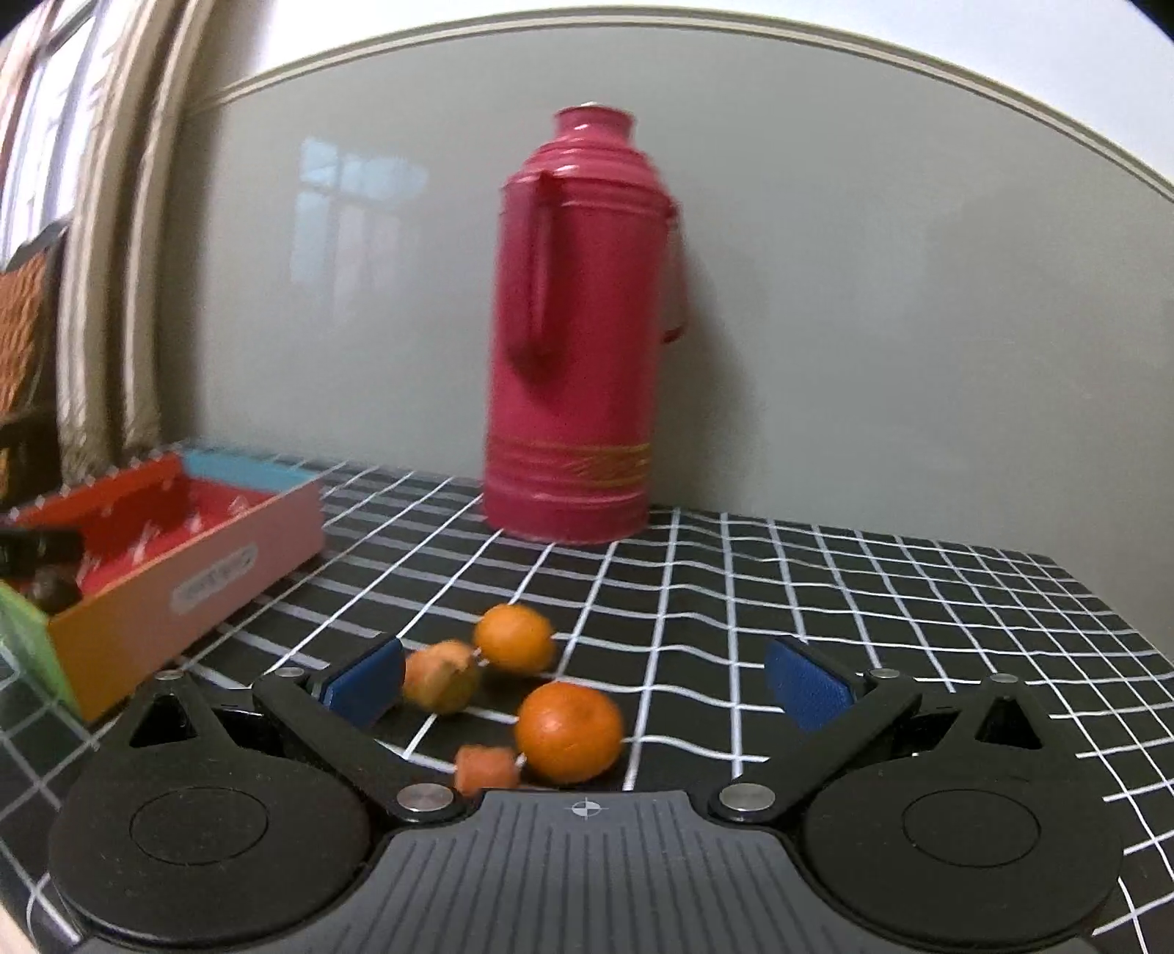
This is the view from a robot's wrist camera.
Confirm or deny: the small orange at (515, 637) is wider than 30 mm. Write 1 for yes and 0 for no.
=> 1
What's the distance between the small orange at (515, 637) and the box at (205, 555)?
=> 182 mm
